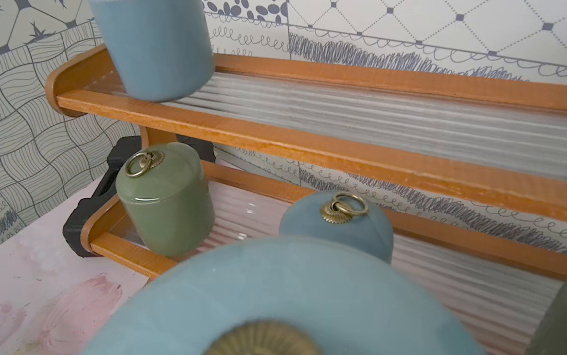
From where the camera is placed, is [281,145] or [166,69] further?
[166,69]

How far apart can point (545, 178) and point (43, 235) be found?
0.68m

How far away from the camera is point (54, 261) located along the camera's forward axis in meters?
0.53

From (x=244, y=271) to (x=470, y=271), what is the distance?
27.1cm

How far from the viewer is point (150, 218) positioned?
279 mm

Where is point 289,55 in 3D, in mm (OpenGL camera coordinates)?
(7, 161, -465)

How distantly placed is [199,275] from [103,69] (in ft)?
0.98

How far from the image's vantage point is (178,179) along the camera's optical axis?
0.909 ft

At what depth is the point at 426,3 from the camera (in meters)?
0.33

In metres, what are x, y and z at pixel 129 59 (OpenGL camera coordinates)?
(-0.107, 0.077, -0.225)

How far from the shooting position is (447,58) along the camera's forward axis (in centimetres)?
34.3

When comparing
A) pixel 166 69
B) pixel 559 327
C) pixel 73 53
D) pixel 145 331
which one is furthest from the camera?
pixel 73 53

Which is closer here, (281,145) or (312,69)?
(281,145)

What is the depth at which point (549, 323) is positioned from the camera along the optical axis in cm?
18.6

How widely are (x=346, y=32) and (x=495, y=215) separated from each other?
0.890 feet

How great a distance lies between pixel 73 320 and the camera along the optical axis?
45.3 centimetres

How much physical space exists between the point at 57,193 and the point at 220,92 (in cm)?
57.5

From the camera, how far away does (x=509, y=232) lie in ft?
1.35

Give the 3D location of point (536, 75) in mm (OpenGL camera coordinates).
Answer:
(229, 87, -307)

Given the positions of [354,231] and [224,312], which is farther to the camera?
[354,231]

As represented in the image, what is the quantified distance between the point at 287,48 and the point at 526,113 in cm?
32.0

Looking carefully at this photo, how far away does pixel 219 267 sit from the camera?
0.07 m

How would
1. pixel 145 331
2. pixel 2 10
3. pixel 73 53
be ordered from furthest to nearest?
pixel 73 53, pixel 2 10, pixel 145 331
